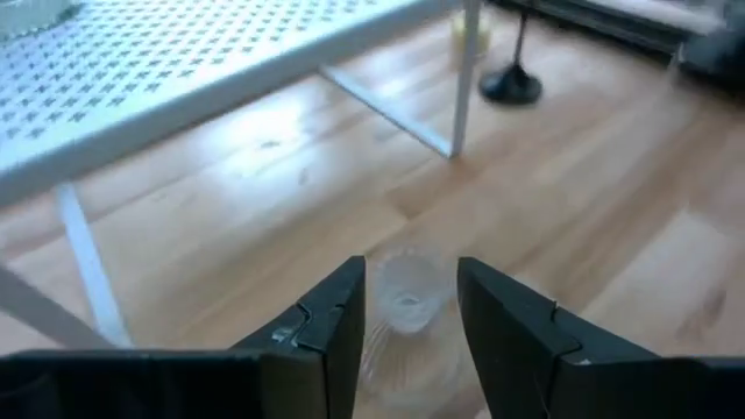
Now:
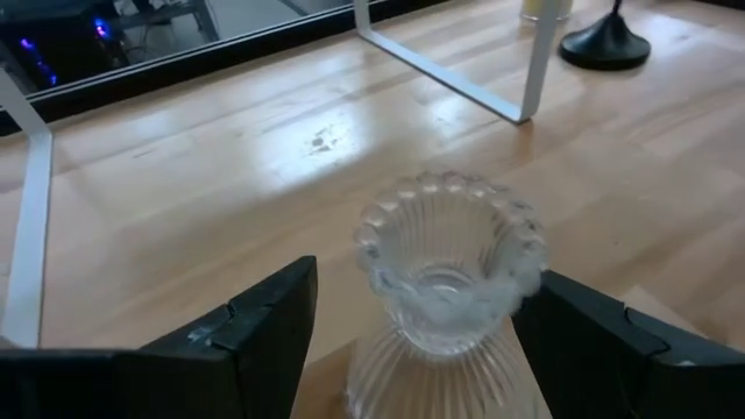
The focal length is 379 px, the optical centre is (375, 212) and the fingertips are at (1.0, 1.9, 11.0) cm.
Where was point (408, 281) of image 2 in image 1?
[391, 301]
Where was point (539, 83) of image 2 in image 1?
[463, 121]
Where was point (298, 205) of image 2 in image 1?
[299, 234]
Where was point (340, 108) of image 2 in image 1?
[316, 147]
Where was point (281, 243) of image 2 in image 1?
[291, 266]
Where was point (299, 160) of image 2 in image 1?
[293, 196]
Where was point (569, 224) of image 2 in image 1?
[482, 237]
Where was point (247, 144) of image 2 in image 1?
[248, 184]
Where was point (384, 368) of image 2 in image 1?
[381, 340]
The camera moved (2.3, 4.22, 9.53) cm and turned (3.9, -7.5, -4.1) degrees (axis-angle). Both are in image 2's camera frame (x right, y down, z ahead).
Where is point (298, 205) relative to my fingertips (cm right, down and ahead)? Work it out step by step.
Same point in image 1: (299, 234)
Lens distortion: small
With the camera's turn undone = (299, 234) rotated by (-3.9, 7.5, 4.1) degrees = (347, 256)
Parallax in y = 256 - 205 = 51 px
Pixels from centre = 256 - 212 = 44 px
Depth = (focal length * move down - pixels from centre * move ahead) / parallax = (379 * 4.22 - 44 * 9.53) / 51 = (1599.38 - 419.32) / 51 = 1180.06 / 51 = 23.1 cm
Right of the camera = (x - centre x) * depth / focal length = (298 - 375) * 23.1 / 379 = -4.7 cm
Down from the camera = (y - centre y) * depth / focal length = (205 - 212) * 23.1 / 379 = -0.4 cm
From the fingertips = (right, down, depth) - fingertips = (-4.7, -0.4, 23.1) - (1.0, 1.9, 11.0) = (-5.7, -2.3, 12.1) cm
If I closed now, would that point be between the fingertips? no
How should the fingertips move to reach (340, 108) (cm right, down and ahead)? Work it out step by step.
Same point in image 1: (316, 147)
Lens distortion: small
With the camera's turn undone = (316, 147) rotated by (-3.9, 7.5, 4.1) degrees = (370, 172)
Parallax in y = 172 - 108 = 64 px
Pixels from centre = 172 - 212 = -40 px
Depth = (focal length * move down - pixels from centre * move ahead) / parallax = (379 * 4.22 - (-40) * 9.53) / 64 = (1599.38 - (-381.2)) / 64 = 1980.58 / 64 = 30.9 cm
Right of the camera = (x - centre x) * depth / focal length = (340 - 375) * 30.9 / 379 = -2.9 cm
Down from the camera = (y - centre y) * depth / focal length = (108 - 212) * 30.9 / 379 = -8.5 cm
From the fingertips = (right, down, depth) - fingertips = (-2.9, -8.5, 30.9) - (1.0, 1.9, 11.0) = (-3.9, -10.4, 19.9) cm
If I closed now, would that point be between the fingertips? no
